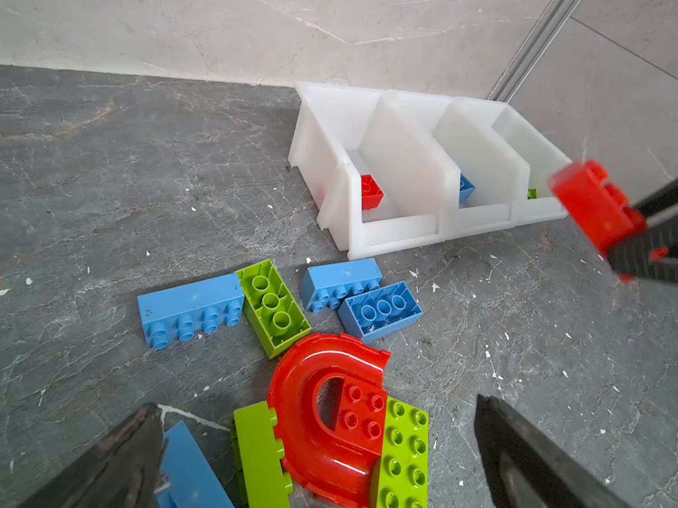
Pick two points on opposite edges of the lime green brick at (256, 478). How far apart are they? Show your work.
True size ~ 2.3 cm
Opposite edges: (239, 482), (284, 472)
Size in the image = sqrt((284 - 239)**2 + (482 - 472)**2) = 46 px
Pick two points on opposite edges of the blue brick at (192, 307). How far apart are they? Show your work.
True size ~ 3.1 cm
Opposite edges: (187, 284), (198, 330)
Size in the image = sqrt((198 - 187)**2 + (330 - 284)**2) = 47 px
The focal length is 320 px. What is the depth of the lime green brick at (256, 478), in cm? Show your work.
Distance = focal length * true size / size in the image = 320 * 2.3 / 46 = 16.0 cm
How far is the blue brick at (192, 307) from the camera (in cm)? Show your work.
Distance = focal length * true size / size in the image = 320 * 3.1 / 47 = 21.1 cm
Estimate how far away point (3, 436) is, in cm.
17.0
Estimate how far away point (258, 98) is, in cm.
44.6
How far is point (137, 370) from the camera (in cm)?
20.6
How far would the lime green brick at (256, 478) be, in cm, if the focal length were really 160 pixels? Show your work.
Distance = focal length * true size / size in the image = 160 * 2.3 / 46 = 8.0 cm
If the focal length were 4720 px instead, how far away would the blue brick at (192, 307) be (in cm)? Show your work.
Distance = focal length * true size / size in the image = 4720 * 3.1 / 47 = 311.3 cm
